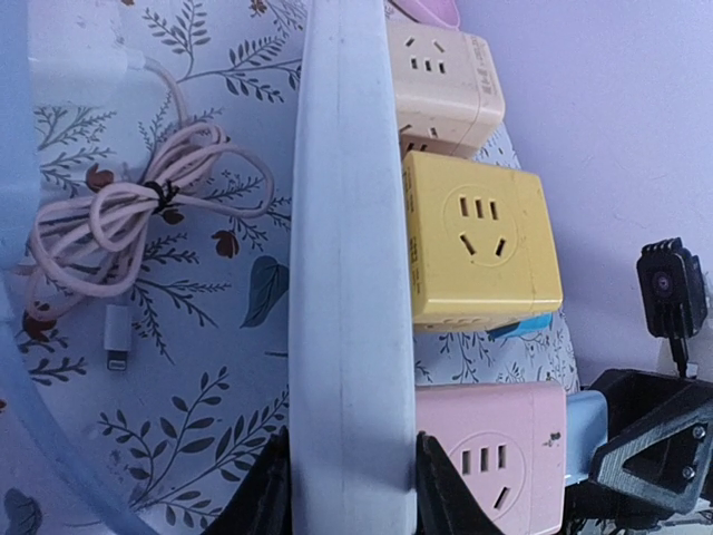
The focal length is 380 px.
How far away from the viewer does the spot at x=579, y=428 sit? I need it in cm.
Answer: 13.1 cm
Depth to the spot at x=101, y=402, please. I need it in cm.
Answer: 9.7 cm
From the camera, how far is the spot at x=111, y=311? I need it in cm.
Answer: 10.7 cm
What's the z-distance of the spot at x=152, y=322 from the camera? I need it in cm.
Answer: 11.7 cm
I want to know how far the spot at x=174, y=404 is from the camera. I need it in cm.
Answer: 11.5 cm
